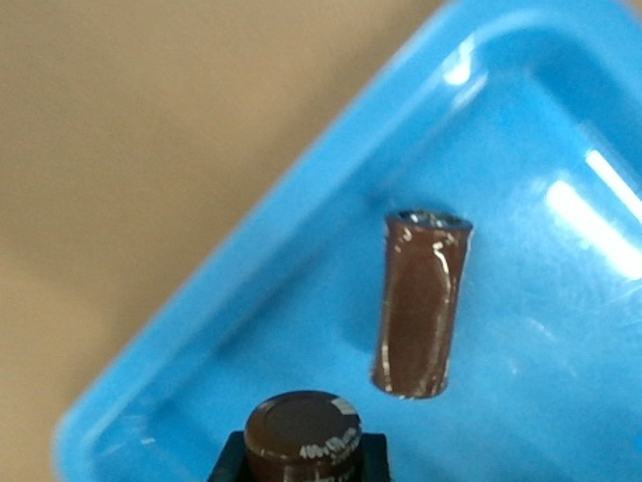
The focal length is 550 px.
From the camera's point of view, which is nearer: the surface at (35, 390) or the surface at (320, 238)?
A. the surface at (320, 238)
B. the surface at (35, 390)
A. the surface at (320, 238)
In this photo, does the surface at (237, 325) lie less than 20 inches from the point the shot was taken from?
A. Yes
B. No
A. Yes
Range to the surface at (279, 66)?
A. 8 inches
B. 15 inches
A. 8 inches
